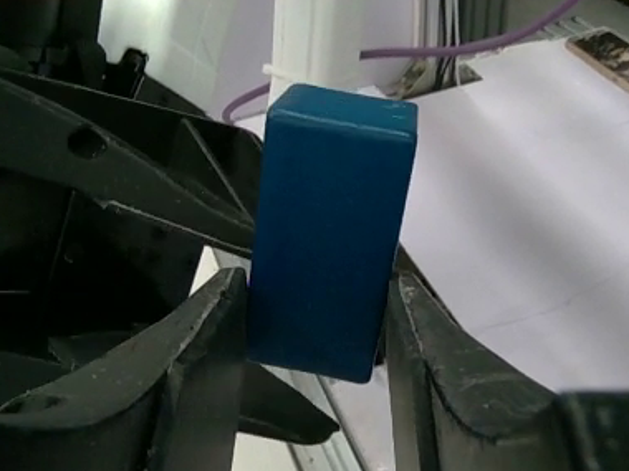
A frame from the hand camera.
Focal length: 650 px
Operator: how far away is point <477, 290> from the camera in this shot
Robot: 577 mm.
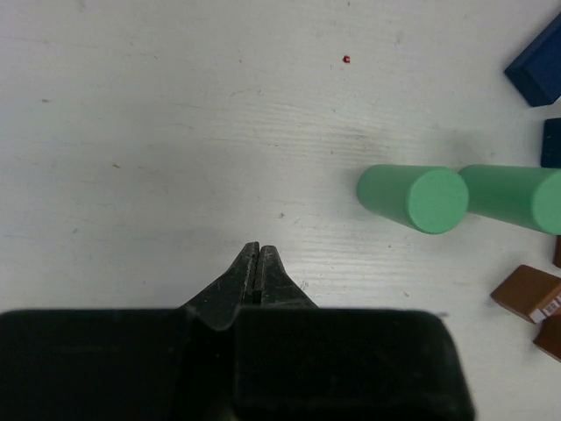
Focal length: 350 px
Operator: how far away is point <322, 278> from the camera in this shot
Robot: 209 mm.
